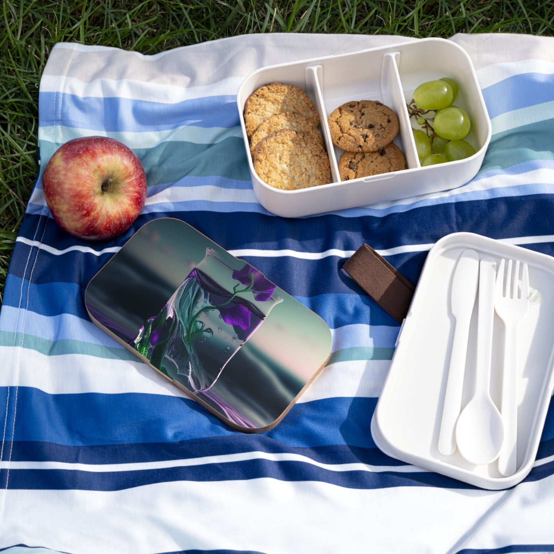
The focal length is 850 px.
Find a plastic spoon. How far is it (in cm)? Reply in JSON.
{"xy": [480, 405], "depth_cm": 57.8}
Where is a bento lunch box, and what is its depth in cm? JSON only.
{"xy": [392, 91], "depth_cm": 64.8}
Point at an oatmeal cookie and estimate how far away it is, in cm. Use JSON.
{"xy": [291, 160], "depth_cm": 62.2}
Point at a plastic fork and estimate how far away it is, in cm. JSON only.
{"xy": [511, 319], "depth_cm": 59.6}
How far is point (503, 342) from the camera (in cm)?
59.6
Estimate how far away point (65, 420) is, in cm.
61.1
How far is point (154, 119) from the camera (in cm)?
67.3
